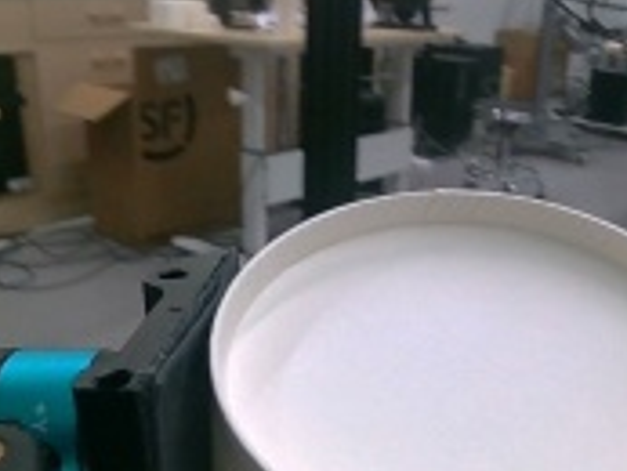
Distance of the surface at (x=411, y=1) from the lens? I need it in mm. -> 3835 millimeters
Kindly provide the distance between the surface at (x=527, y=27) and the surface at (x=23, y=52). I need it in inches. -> 130.2 inches
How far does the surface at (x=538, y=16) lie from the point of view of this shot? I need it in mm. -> 4960 millimeters
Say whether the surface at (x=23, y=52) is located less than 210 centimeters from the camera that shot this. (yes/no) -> No
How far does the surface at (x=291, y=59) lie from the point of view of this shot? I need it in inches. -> 100.3 inches
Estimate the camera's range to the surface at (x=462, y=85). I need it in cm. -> 414.9 centimeters
